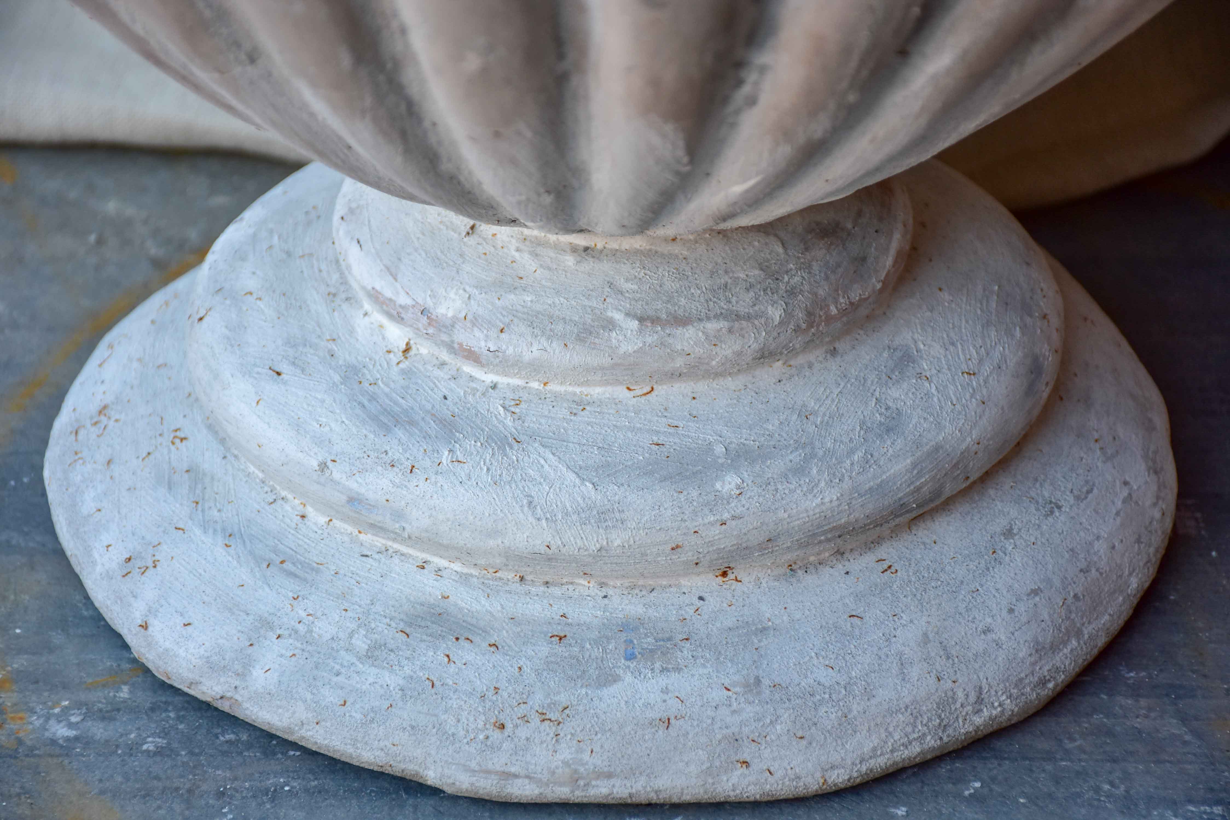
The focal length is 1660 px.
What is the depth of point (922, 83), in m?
0.338
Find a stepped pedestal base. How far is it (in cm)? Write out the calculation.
Pixel: (605, 551)
Endpoints: (54, 517), (1165, 517)
Apparent span = 1165 − 54 = 1111 px
True span ≈ 28.0 cm
Depth = focal length × true span / apparent span = 1660 × 28.0 / 1111 = 41.8 cm
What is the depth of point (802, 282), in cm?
42.4
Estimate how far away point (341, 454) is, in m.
0.415
